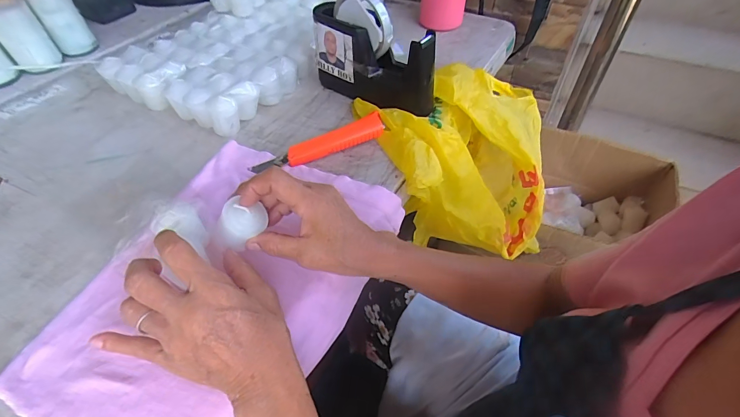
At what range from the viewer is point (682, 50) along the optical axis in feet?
3.703

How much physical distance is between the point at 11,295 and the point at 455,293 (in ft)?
1.354

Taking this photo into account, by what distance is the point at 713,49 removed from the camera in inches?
43.73

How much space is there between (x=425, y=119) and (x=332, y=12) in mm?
193

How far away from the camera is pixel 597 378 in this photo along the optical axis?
196 mm

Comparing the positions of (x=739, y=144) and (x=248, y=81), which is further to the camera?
(x=739, y=144)

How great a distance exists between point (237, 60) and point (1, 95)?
40.0cm

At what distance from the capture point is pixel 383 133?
0.458m

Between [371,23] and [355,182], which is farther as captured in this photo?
[371,23]

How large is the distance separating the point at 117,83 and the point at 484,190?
1.805 ft

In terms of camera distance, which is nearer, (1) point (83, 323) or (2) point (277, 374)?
(2) point (277, 374)

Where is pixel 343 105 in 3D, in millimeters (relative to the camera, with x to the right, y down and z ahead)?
(-37, -145, 514)

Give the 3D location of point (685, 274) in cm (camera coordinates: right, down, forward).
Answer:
(17.7, 3.7, 20.5)

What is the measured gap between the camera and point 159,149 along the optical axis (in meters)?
0.463

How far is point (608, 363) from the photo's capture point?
0.195 m

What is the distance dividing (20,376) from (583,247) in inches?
27.04

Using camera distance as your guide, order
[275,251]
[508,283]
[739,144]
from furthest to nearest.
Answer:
[739,144] > [508,283] > [275,251]

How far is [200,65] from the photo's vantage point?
532 mm

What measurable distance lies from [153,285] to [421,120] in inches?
13.16

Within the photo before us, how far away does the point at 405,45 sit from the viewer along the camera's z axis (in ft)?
2.163

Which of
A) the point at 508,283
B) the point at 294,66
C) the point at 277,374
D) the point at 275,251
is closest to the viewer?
the point at 277,374

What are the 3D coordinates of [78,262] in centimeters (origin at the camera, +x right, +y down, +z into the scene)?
(-28.8, 5.3, 35.8)

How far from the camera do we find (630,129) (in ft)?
3.911
